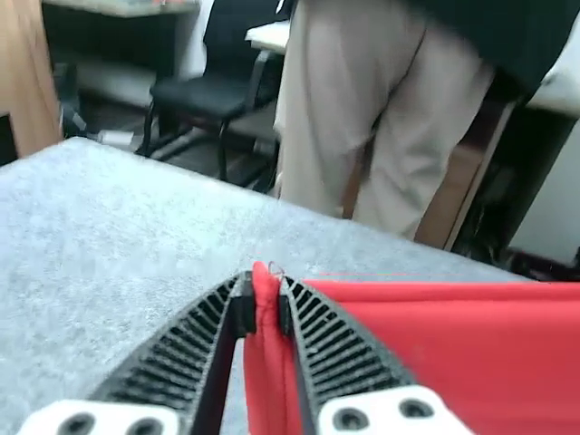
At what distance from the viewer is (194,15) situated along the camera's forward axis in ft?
6.16

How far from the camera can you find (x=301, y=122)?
0.69m

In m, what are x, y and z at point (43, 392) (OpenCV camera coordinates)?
(-0.155, 0.118, 0.270)

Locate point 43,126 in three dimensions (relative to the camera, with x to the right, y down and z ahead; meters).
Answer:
(-1.038, -0.376, 1.827)

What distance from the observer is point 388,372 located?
85 mm

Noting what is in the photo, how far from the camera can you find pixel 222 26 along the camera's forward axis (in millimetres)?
1649

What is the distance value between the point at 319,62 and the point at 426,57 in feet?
0.51

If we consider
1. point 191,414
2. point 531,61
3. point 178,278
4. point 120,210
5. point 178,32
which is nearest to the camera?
point 191,414

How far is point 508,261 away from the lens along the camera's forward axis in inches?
51.84

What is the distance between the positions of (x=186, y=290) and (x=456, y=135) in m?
0.51

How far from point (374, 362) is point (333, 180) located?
0.67 m

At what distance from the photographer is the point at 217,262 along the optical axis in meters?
0.39

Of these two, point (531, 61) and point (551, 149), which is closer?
point (531, 61)

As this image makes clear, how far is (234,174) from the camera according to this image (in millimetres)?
1665

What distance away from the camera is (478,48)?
0.56m

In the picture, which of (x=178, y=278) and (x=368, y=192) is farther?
(x=368, y=192)

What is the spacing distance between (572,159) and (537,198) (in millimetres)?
142

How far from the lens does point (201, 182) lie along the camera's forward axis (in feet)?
1.71

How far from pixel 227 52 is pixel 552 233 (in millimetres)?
1327

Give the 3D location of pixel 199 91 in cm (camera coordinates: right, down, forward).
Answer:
(-28.7, -43.2, 149.1)

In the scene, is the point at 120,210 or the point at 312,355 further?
the point at 120,210

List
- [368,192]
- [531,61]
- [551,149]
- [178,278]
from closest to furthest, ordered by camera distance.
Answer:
1. [178,278]
2. [531,61]
3. [368,192]
4. [551,149]

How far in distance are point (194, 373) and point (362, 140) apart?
2.153 feet
